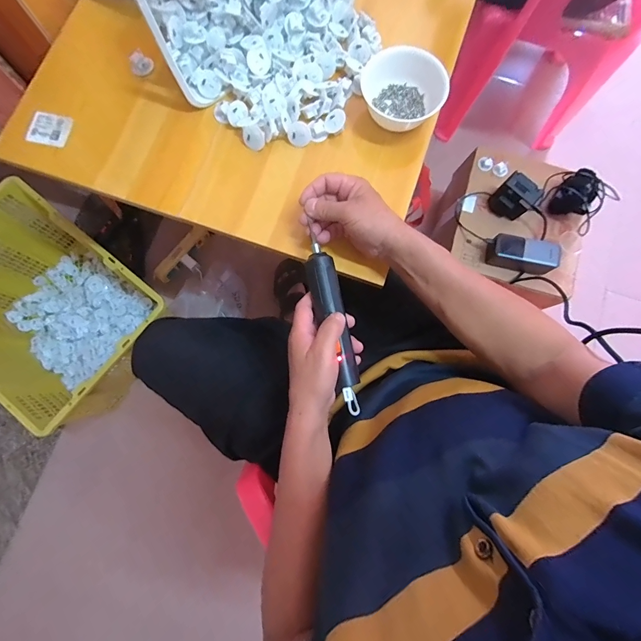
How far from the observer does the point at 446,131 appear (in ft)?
3.38

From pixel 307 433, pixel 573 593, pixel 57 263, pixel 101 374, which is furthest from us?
pixel 57 263

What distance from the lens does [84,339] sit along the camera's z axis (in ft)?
2.72

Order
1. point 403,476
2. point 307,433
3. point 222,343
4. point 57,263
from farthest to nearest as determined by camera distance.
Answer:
1. point 57,263
2. point 222,343
3. point 307,433
4. point 403,476

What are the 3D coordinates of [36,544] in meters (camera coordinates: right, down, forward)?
(-0.727, 0.574, 0.841)

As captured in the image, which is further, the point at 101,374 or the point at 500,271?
the point at 500,271

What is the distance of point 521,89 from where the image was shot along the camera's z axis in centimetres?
112.1

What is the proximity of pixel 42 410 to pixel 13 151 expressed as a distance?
50.0 centimetres

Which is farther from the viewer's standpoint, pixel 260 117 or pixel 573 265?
pixel 573 265

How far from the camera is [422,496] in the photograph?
0.28 meters

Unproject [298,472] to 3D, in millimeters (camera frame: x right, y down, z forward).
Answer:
(-24, 161, 353)

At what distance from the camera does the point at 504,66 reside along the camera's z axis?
3.704 ft

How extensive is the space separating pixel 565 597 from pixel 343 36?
2.189 feet

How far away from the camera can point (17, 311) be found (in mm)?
913

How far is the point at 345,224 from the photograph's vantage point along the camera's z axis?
400 mm

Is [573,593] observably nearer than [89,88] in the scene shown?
Yes

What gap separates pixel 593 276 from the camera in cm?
95.7

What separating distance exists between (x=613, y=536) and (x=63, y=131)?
2.398 feet

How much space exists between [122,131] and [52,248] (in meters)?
0.62

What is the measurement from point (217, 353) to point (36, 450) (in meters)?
0.72

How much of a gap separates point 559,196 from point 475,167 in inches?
7.44

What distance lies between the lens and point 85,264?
0.95 meters

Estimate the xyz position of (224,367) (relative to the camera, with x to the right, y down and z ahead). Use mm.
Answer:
(-160, 78, 551)
